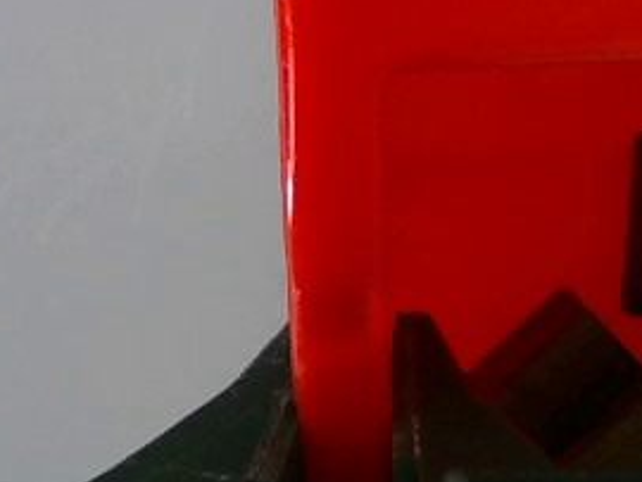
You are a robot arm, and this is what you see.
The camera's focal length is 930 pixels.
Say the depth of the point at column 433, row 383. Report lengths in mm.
Around 109 mm.
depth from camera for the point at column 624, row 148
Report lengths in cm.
Around 17.3 cm.
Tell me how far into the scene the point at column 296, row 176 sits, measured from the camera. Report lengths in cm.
Around 9.3 cm.
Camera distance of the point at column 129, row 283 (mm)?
Around 607 mm.
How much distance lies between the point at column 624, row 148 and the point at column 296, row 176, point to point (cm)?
Around 10.1 cm.
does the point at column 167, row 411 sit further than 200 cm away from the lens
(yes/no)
No.
